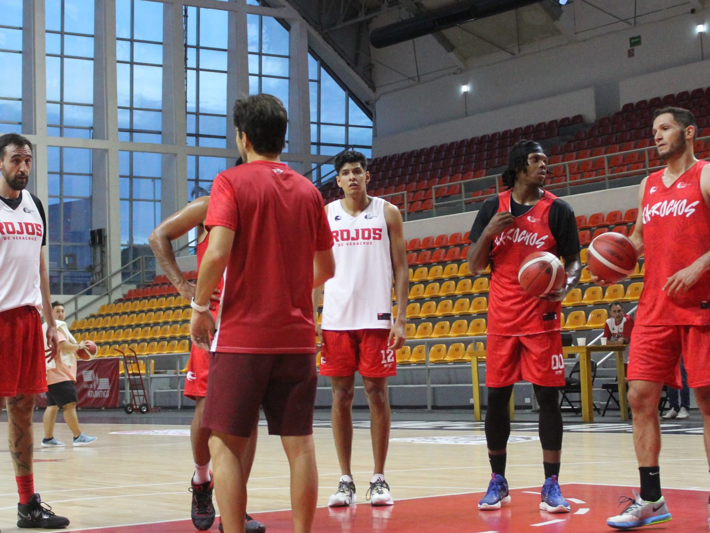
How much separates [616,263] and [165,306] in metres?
19.3

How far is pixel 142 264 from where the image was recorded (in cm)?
2775

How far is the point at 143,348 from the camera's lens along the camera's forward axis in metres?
21.4

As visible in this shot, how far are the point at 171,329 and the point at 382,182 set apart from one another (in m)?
8.66

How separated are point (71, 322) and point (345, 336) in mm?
22159

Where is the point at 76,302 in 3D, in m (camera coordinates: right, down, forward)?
(-7.39, 0.96, 26.96)

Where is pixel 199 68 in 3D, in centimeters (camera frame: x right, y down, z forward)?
(-450, -570, 2941)

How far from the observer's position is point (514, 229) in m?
5.70

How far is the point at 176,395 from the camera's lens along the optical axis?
63.3ft

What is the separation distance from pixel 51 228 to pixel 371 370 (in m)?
22.7

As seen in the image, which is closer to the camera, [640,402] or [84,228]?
[640,402]

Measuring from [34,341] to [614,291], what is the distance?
1236cm

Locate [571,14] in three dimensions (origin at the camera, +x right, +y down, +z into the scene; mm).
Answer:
(5474, -6397, 26209)

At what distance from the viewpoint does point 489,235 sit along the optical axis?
562cm

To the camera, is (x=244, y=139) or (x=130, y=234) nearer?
(x=244, y=139)

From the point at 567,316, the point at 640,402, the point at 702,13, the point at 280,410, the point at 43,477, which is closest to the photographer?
the point at 280,410

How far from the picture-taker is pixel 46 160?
1025 inches

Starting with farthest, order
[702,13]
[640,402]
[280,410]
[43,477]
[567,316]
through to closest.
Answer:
[702,13] → [567,316] → [43,477] → [640,402] → [280,410]

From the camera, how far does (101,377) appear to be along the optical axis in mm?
19682

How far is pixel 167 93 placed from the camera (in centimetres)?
2846

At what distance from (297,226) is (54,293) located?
25666mm

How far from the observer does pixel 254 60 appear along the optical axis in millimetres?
30022
